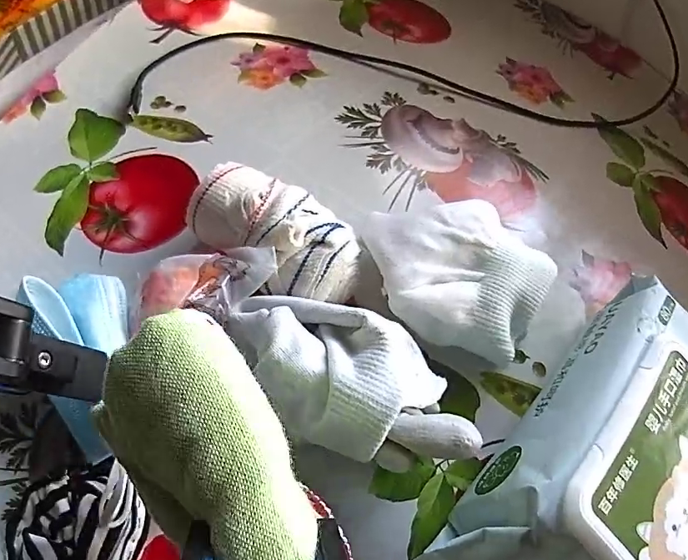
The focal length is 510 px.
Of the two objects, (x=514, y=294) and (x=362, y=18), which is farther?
(x=362, y=18)

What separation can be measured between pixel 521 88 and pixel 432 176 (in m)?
0.130

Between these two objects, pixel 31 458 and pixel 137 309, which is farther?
pixel 137 309

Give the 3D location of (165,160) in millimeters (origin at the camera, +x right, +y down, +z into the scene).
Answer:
(-96, -71, 273)

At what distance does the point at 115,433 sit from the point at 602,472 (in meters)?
0.146

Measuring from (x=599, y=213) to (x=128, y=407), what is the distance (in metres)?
0.285

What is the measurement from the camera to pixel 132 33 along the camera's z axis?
12.20 inches

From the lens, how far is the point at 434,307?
203 millimetres

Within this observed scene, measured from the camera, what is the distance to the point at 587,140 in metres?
0.322

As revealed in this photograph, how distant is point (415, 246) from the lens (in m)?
0.209

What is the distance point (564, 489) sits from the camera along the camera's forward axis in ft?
0.466

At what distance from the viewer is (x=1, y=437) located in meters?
0.189

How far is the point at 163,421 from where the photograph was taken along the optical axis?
0.101 meters

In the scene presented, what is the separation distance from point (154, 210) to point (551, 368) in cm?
21.3

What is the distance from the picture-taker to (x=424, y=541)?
18.7 cm

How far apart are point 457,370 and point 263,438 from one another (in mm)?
139

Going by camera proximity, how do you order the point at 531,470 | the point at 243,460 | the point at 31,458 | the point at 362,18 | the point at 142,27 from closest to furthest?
the point at 243,460
the point at 531,470
the point at 31,458
the point at 142,27
the point at 362,18

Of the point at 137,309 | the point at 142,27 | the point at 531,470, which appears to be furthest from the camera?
the point at 142,27

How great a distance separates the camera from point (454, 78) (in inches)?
13.11

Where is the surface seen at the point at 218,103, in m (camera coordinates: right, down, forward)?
(-0.072, -0.111, 0.298)

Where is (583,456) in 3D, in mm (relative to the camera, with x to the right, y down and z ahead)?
(80, 52, 148)

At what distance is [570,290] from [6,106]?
1.308ft

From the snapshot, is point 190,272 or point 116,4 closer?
point 190,272
